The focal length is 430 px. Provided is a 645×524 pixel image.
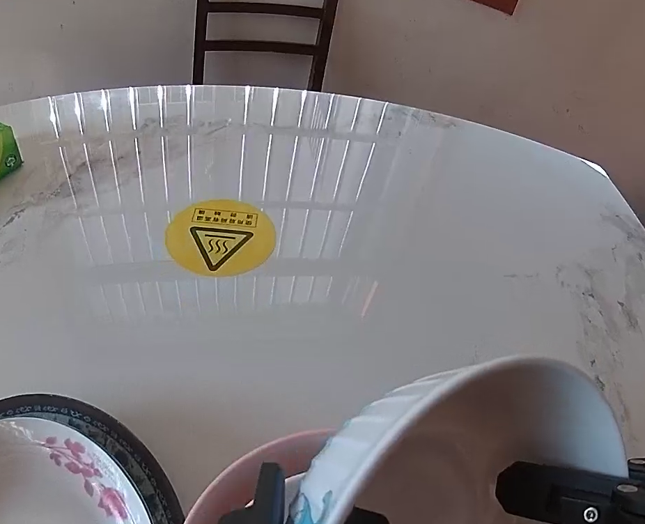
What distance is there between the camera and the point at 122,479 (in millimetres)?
185

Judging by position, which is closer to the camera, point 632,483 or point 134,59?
point 632,483

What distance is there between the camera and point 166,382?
271 millimetres

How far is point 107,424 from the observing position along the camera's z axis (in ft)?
0.688

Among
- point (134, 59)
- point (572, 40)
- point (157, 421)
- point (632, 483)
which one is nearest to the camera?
point (632, 483)

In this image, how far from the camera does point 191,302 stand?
1.053 feet

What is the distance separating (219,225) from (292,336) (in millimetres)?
134

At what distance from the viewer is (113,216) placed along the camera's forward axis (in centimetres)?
37.3

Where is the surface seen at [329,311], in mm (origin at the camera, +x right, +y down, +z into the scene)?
(5, 39, 339)

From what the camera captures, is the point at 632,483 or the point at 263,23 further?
the point at 263,23

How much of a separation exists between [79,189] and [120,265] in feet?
0.428

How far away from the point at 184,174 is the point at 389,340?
10.61 inches

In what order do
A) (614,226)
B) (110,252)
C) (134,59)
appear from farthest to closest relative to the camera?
(134,59), (614,226), (110,252)

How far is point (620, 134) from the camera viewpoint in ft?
4.538

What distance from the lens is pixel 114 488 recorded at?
189 mm

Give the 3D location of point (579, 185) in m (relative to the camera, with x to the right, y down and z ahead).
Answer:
(0.433, -0.153, 0.630)

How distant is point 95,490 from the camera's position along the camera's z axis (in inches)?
7.54

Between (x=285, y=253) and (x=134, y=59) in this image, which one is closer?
(x=285, y=253)

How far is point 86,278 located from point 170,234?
8.4 centimetres

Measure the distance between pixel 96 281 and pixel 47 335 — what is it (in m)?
0.062

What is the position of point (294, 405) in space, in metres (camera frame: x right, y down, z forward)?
(-0.019, 0.097, 0.278)

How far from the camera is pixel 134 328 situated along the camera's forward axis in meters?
0.296

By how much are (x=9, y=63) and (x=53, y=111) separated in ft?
2.316
